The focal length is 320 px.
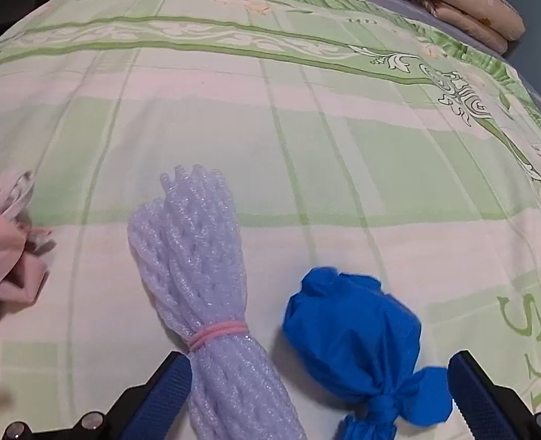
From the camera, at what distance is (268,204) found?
0.191 metres

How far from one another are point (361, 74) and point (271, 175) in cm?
22.8

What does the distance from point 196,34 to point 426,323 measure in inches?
14.42

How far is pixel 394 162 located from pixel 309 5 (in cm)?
44.5

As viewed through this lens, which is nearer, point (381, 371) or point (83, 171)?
point (381, 371)

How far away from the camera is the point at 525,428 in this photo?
47mm

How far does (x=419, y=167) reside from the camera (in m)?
0.254

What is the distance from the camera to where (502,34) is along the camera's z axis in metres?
1.143

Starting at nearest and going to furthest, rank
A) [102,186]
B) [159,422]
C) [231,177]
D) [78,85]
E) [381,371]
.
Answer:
[159,422]
[381,371]
[102,186]
[231,177]
[78,85]

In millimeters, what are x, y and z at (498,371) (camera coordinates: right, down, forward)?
(145, 95, 148)

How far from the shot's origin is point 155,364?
12.1cm

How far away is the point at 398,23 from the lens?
0.622 meters

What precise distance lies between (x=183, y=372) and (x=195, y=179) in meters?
0.090

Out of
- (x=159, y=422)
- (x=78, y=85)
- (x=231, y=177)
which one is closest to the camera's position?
(x=159, y=422)

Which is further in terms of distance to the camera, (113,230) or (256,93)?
(256,93)

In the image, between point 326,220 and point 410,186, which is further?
point 410,186

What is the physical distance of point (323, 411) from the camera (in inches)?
4.89

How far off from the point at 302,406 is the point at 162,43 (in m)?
0.344

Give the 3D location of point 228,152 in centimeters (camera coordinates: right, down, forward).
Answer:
(-2.8, -4.5, 21.0)

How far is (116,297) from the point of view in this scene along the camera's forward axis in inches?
5.28

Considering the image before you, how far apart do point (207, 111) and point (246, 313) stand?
159mm

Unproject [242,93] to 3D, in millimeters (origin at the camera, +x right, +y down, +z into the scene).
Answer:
(-26, -108, 258)

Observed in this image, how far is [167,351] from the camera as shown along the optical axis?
0.126m
